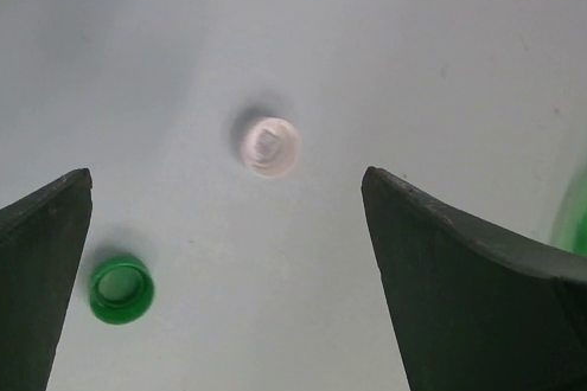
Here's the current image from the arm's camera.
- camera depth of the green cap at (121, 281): 8.7 in
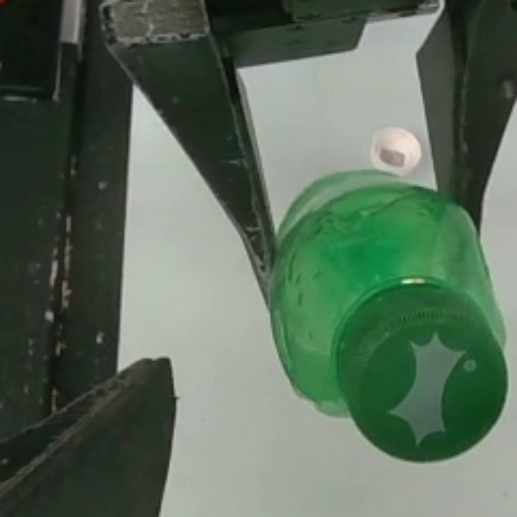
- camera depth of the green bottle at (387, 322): 6.0 in
